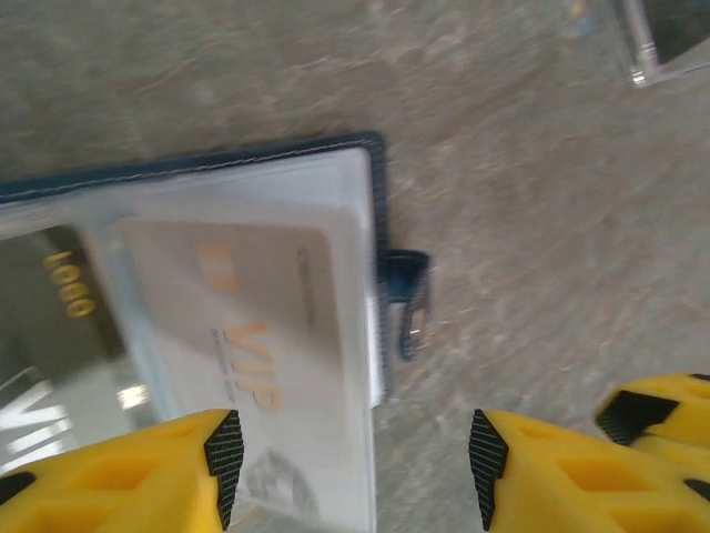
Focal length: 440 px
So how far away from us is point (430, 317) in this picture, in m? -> approximately 0.182 metres
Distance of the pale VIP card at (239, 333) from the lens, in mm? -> approximately 102 millimetres
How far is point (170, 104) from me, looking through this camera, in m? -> approximately 0.105 metres
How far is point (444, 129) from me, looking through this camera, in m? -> approximately 0.155 metres
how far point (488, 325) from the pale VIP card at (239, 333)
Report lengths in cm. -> approximately 14.0 centimetres
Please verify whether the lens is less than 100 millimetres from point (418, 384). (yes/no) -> no
